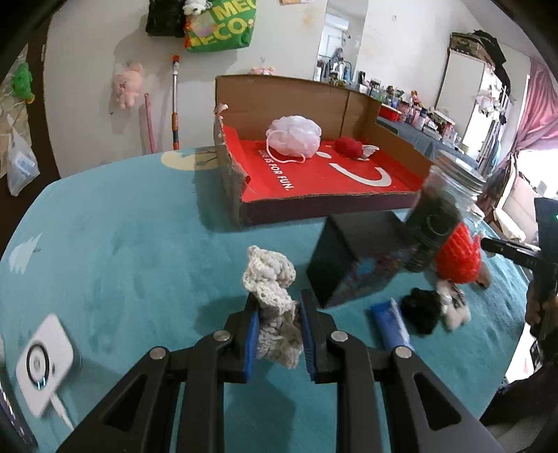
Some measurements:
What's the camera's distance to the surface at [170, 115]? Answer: Approximately 94.1 cm.
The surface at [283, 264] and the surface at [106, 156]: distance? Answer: Approximately 146.4 cm.
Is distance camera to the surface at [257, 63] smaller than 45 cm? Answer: No.
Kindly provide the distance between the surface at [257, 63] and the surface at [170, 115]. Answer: Approximately 57.5 cm.
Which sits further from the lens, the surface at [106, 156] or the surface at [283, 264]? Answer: The surface at [106, 156].
